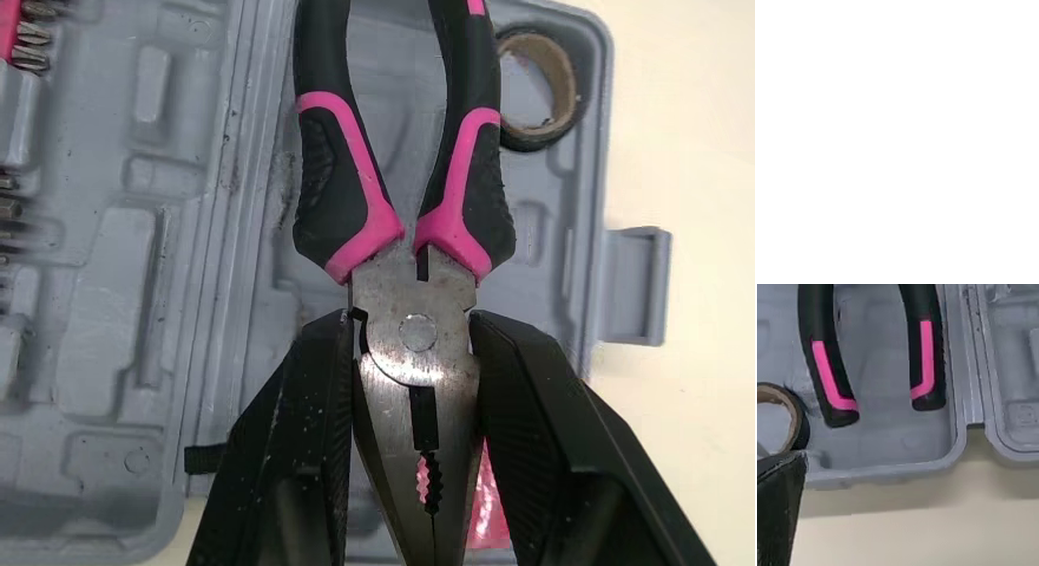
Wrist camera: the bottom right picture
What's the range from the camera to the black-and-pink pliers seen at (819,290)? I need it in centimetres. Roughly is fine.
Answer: The black-and-pink pliers seen at (819,290) sits about 17 centimetres away.
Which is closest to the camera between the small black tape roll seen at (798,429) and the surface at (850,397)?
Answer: Pretty sure it's the surface at (850,397).
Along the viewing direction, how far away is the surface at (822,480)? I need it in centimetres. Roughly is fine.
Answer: Approximately 19 centimetres.
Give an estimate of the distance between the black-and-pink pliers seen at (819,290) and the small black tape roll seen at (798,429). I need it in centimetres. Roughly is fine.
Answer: roughly 6 centimetres
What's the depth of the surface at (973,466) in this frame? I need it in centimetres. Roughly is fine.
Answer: Around 20 centimetres.
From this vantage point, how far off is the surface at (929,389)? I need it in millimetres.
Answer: The camera is 164 millimetres from the surface at (929,389).
